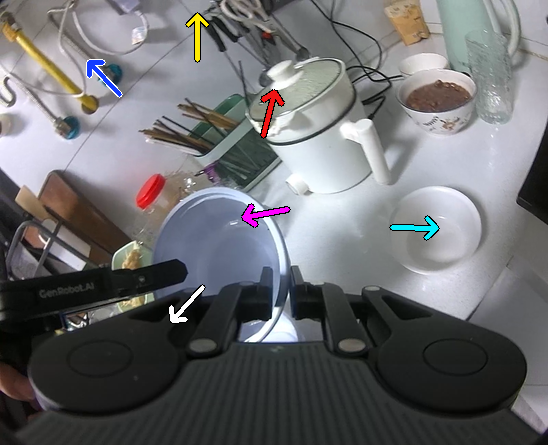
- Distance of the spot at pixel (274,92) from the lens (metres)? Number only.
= 0.353
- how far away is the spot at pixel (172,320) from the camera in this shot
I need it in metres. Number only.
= 0.068
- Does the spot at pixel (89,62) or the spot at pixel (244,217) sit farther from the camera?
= spot at pixel (89,62)
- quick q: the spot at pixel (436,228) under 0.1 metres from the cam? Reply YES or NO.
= NO.
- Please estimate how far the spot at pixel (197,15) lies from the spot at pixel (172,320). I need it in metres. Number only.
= 0.612
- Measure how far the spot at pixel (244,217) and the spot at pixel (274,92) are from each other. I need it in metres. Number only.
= 0.255
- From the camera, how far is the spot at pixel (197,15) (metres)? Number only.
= 0.426
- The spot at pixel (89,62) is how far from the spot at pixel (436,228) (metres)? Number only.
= 0.704
